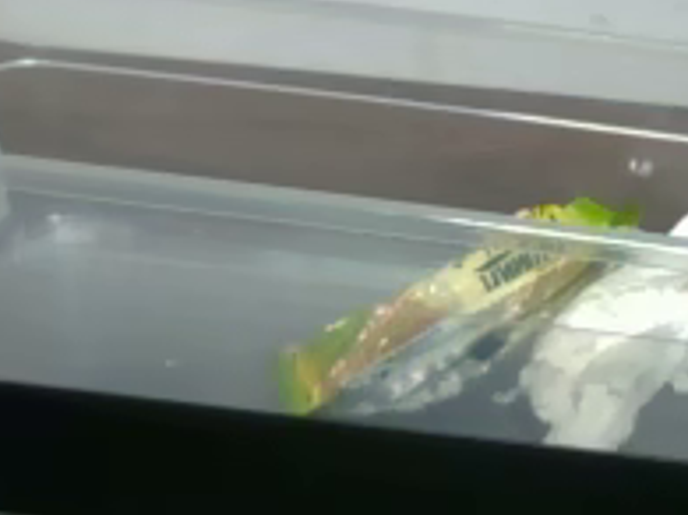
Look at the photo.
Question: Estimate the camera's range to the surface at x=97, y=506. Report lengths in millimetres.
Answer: 330 millimetres

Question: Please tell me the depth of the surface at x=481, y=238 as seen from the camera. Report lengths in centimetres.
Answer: 28.3 centimetres

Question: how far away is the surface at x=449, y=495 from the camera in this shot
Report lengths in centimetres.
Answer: 30.9 centimetres

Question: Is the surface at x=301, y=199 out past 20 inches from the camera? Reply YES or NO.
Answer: NO

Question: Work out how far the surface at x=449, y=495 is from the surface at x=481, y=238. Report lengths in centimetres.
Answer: 7.4 centimetres

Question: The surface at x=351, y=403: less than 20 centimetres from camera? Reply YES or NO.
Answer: NO

